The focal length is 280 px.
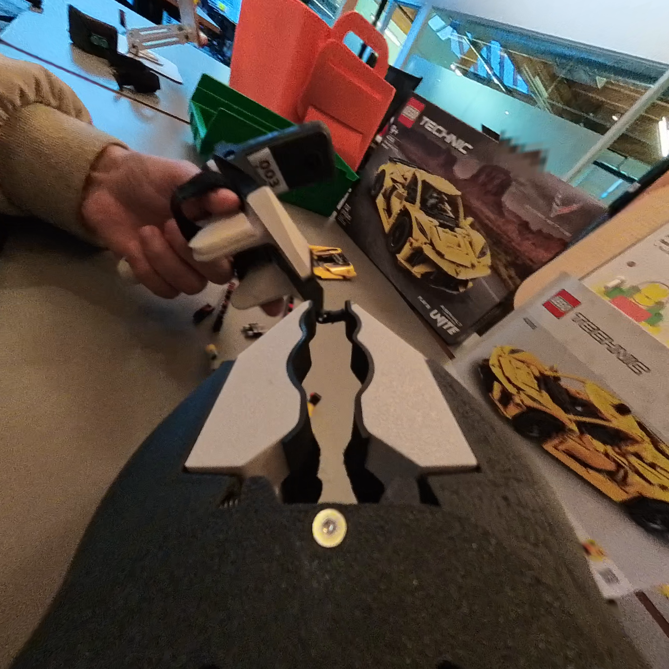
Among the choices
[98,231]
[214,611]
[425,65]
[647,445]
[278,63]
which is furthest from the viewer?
[425,65]

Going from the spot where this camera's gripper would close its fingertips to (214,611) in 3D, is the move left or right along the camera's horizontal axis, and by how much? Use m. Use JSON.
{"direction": "left", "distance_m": 0.017}

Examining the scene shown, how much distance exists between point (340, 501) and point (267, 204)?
21.0cm

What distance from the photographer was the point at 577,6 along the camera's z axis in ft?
9.581

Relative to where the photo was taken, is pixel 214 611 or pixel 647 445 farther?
pixel 647 445

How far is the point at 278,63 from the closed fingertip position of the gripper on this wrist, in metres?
0.768

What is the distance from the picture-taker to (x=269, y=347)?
102 millimetres

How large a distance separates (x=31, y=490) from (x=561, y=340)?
1.420ft

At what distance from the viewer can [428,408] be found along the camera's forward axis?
0.078 m

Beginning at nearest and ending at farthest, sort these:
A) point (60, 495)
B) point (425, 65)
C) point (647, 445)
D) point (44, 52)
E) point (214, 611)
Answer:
point (214, 611) < point (60, 495) < point (647, 445) < point (44, 52) < point (425, 65)

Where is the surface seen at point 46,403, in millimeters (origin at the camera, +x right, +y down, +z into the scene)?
(-169, 41, 165)

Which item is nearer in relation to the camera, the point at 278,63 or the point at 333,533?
the point at 333,533

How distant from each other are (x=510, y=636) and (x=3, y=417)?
0.233 m

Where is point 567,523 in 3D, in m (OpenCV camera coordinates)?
(0.044, 0.036, 0.054)

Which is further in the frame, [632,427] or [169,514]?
[632,427]

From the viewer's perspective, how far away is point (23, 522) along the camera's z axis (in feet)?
0.430

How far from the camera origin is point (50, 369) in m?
0.177

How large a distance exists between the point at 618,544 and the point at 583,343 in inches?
7.61

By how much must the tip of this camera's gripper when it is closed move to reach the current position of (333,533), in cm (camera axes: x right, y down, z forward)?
(0.1, 5.2, -10.0)

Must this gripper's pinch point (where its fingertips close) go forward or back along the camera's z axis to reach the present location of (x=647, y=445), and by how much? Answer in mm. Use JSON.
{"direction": "forward", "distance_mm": 106}

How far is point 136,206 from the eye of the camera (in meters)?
0.205

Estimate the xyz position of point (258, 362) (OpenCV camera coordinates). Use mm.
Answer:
(-26, 10, 94)

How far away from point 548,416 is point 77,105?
1.751ft

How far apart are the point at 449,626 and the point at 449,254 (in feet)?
1.627

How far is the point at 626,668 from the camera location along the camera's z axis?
3.8cm

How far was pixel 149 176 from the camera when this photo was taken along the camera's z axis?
0.639ft

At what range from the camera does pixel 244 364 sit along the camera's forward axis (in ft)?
0.305
